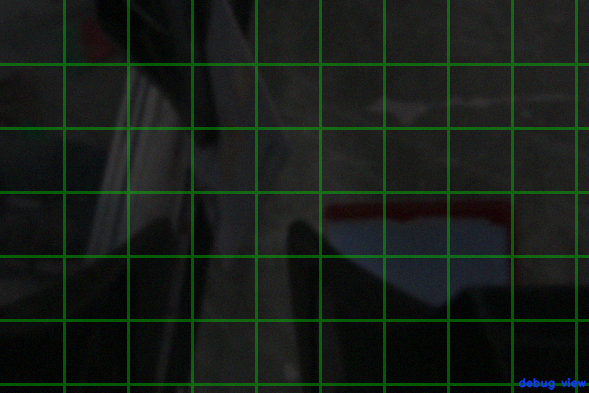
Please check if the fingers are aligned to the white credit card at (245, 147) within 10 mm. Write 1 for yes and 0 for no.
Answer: 0
